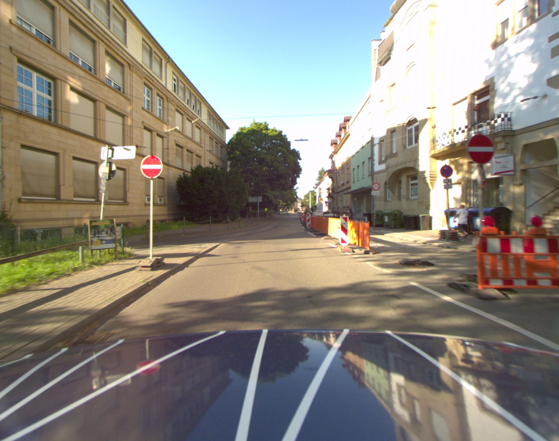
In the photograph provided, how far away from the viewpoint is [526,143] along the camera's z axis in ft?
36.7

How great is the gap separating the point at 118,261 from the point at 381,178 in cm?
2165

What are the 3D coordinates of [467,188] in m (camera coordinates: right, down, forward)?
(10.69, -1.87, 14.38)

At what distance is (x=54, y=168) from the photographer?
12.0m

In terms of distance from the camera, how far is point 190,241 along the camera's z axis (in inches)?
520

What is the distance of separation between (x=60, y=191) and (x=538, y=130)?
75.3ft

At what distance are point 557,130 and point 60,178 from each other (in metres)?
23.0

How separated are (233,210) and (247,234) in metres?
9.54

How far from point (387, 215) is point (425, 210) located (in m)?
4.64

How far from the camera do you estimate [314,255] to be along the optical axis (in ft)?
32.2

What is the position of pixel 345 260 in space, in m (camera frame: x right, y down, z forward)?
(2.33, 1.42, 8.83)

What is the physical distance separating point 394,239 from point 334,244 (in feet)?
15.3

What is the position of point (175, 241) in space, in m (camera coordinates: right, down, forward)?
(-5.73, 1.17, 12.87)

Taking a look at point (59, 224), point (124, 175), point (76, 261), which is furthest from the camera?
point (124, 175)

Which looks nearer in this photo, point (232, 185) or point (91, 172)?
point (91, 172)

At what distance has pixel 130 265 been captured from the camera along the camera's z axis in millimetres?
7053

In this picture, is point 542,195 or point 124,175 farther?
point 124,175

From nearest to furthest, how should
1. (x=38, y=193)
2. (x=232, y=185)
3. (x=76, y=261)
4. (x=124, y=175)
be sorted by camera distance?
(x=76, y=261) → (x=38, y=193) → (x=124, y=175) → (x=232, y=185)

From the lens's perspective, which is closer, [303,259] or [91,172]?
[303,259]

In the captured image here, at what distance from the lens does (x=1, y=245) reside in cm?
840

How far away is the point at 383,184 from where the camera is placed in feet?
72.8

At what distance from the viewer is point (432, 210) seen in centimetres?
1659

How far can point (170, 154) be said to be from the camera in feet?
76.0
